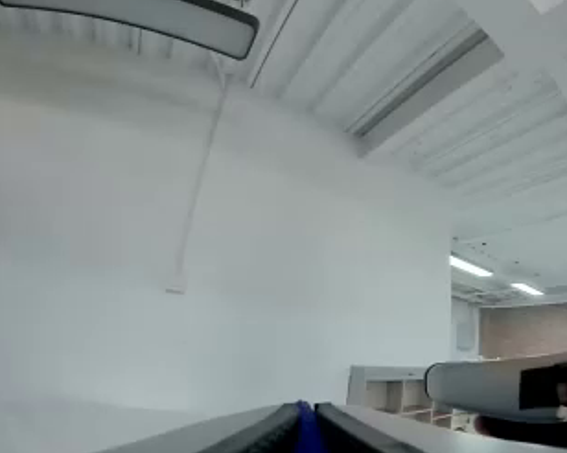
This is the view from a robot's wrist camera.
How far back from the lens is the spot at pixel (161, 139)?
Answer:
1.383 metres
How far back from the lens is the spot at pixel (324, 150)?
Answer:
1.817 metres
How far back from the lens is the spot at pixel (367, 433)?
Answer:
0.071 metres
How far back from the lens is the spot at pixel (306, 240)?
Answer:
1.551 metres
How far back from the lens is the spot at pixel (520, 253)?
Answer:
3.205 metres
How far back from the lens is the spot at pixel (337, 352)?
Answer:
1.419 metres
